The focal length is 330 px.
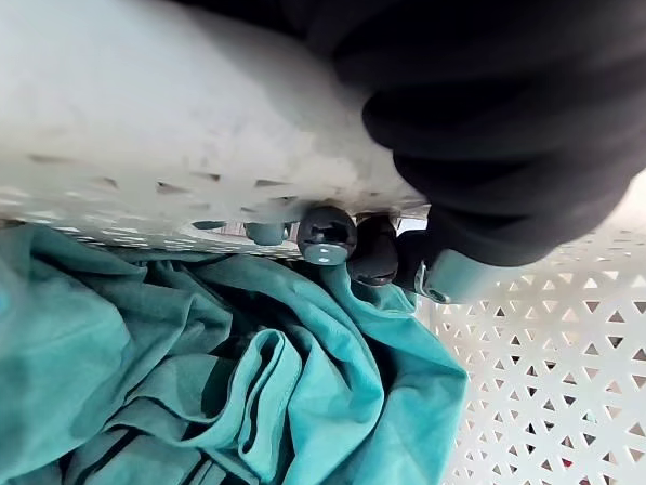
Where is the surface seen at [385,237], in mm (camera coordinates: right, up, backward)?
(20, 2, -102)

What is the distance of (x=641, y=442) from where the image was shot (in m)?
0.14

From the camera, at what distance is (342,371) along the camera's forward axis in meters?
0.14

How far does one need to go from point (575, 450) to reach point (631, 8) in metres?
0.20

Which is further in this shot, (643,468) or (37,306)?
(643,468)

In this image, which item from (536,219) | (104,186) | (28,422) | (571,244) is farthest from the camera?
(571,244)

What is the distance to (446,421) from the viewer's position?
0.14 metres

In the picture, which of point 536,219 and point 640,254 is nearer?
point 536,219

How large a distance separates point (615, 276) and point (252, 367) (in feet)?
0.56

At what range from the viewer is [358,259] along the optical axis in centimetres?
10.1

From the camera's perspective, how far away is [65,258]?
0.12 metres

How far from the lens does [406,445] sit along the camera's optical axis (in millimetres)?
138

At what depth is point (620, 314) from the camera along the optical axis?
0.15 m

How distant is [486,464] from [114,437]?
198 millimetres

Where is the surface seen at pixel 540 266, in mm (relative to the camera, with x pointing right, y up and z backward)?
(126, -14, -184)

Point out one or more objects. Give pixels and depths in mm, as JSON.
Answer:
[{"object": "teal cloth", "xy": [199, 377], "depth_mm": 122}]

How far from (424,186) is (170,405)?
4.42 inches

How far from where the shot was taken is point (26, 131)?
0.175ft
